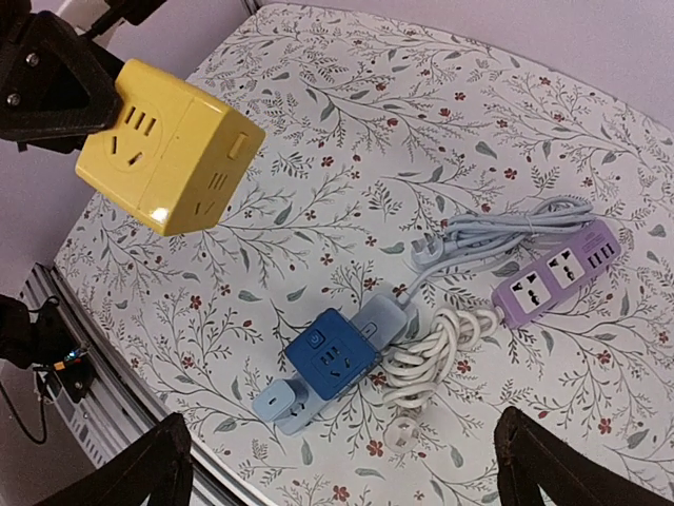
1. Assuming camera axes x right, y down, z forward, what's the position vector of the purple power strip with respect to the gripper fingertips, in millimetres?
(223, -29, 226)
